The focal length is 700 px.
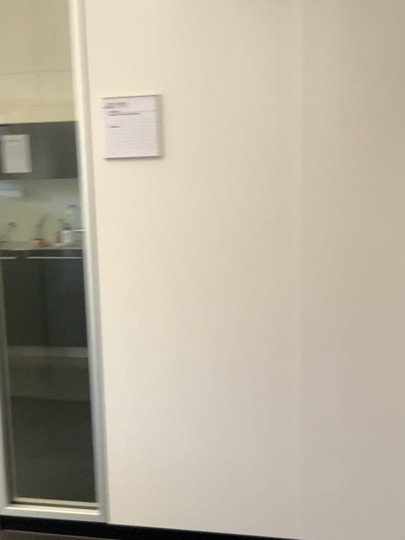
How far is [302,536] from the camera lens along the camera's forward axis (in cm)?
259

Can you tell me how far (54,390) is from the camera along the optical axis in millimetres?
4682

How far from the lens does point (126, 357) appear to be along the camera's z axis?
2.61 metres

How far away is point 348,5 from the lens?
2.31 meters

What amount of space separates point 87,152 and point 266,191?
2.15 feet

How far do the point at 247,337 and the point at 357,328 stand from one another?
391 millimetres

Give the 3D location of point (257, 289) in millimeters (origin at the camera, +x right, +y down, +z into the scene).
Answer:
(194, 69, 2495)

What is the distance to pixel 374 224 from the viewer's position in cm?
239

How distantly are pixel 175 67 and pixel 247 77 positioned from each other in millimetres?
251

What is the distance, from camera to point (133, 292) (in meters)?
2.57

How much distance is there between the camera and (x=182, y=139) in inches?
97.1

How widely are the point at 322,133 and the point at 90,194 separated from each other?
843 mm

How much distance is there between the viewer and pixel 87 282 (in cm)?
262

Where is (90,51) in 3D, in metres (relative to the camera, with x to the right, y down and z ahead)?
(-0.39, -0.77, 2.48)

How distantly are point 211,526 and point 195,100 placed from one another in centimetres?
159

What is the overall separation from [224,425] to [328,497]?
18.1 inches

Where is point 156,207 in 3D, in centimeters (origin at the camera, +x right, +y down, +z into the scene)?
(-17, -22, 252)

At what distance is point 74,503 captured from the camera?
9.15ft
